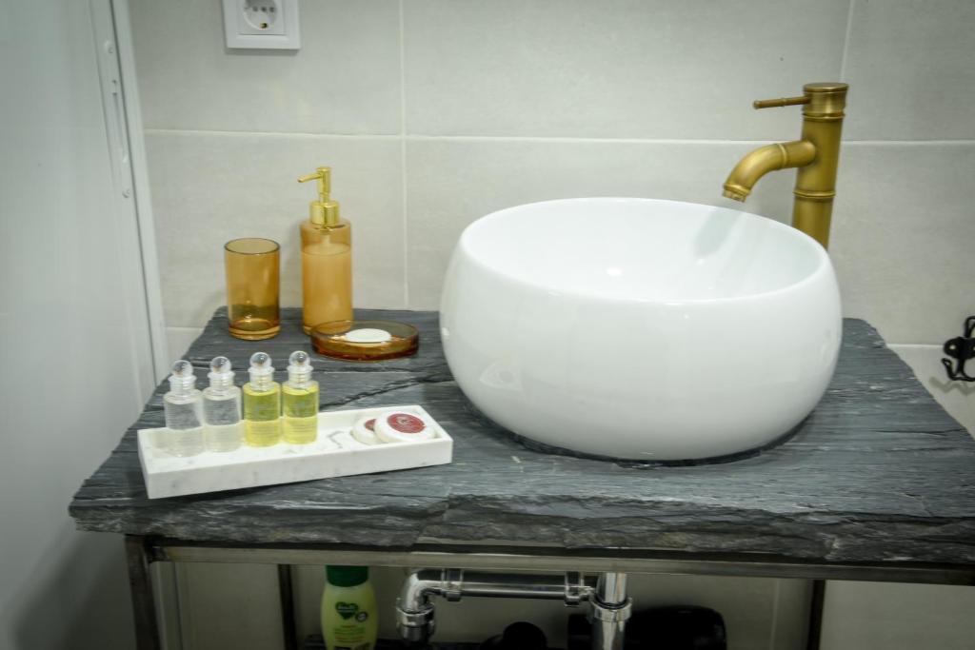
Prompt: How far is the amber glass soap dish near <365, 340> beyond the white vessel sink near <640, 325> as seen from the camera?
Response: 30 centimeters.

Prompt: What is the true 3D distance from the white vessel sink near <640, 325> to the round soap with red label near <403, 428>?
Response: 25 centimeters.

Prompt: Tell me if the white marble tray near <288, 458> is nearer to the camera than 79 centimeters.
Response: No.

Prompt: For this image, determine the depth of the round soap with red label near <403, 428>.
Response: 139 centimeters.

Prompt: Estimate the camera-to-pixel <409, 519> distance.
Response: 132 centimeters.

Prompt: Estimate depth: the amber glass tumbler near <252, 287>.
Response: 163 centimeters.

